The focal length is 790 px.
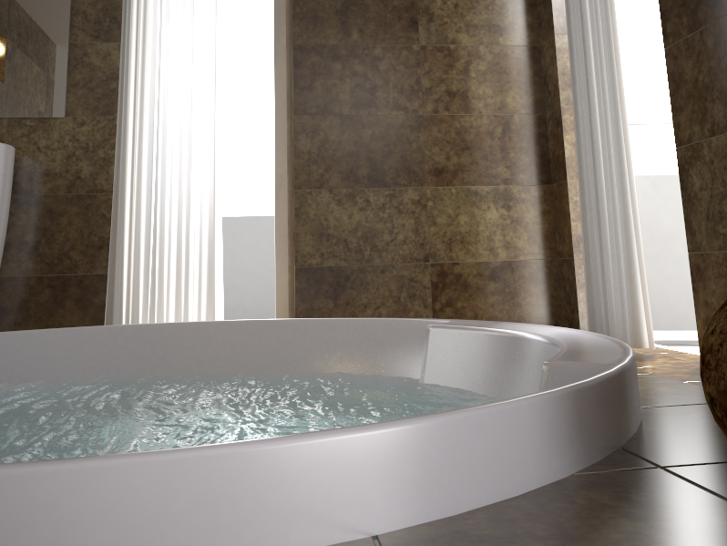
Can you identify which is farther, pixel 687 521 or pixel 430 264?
pixel 430 264

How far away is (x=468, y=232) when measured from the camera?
12.6ft

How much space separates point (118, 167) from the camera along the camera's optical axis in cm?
358

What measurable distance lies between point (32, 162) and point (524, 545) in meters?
3.39

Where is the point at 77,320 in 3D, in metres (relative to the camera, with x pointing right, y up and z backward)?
(-1.25, -0.19, -3.61)

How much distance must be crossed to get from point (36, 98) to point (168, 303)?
1.12 metres

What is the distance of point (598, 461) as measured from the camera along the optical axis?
0.95 metres

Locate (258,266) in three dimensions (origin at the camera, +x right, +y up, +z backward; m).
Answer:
(-0.82, 0.06, -6.26)

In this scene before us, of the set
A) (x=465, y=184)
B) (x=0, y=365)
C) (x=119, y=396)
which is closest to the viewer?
(x=119, y=396)

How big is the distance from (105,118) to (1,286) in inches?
33.3

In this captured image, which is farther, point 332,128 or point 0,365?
point 332,128

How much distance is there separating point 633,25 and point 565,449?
3191 mm

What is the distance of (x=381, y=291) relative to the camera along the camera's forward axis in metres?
3.78

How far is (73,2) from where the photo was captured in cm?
359

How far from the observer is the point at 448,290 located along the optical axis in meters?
3.82

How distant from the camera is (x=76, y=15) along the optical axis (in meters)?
3.59

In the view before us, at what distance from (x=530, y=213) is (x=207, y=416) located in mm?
2606

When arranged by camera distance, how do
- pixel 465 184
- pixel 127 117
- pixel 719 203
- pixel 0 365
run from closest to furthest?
1. pixel 0 365
2. pixel 719 203
3. pixel 127 117
4. pixel 465 184

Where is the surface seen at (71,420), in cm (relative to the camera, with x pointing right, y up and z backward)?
(-54, -26, -156)

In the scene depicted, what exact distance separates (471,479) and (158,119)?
10.2 ft

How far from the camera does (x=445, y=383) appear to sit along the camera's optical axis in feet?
6.19

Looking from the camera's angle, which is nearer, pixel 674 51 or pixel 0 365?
pixel 0 365

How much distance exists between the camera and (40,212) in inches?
141
